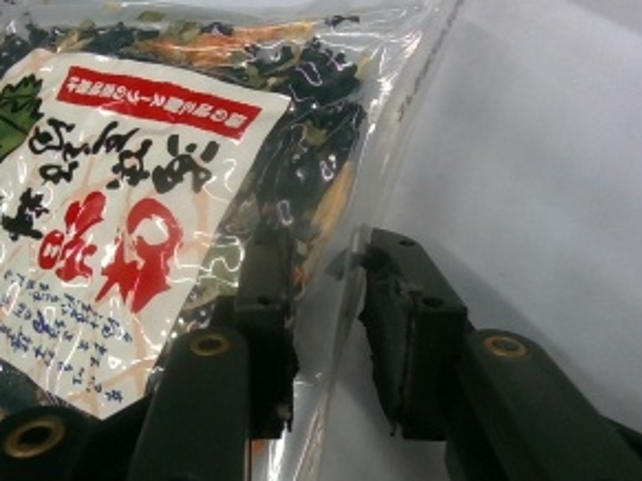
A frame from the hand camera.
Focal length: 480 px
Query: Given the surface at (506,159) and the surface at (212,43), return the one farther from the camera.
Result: The surface at (212,43).
